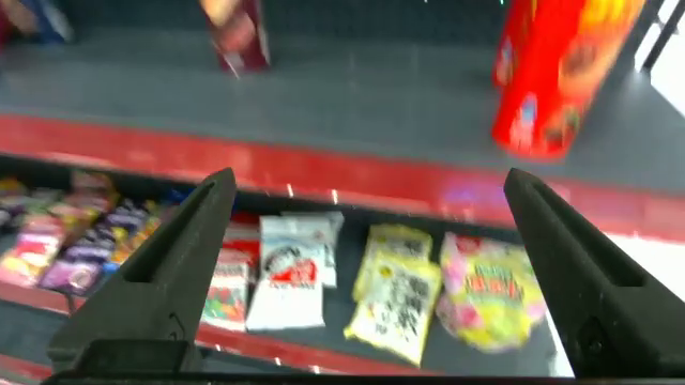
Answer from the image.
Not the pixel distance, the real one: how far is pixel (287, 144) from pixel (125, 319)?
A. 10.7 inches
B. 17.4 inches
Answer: A. 10.7 inches
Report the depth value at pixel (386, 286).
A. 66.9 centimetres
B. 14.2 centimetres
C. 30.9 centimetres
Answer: A. 66.9 centimetres
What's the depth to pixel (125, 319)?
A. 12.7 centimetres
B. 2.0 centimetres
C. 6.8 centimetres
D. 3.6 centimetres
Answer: C. 6.8 centimetres
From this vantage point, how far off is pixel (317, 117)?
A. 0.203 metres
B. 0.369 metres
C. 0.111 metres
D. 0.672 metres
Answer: B. 0.369 metres
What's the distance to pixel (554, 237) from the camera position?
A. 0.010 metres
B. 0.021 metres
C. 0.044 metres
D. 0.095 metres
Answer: D. 0.095 metres
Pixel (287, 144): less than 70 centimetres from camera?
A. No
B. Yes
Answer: B. Yes
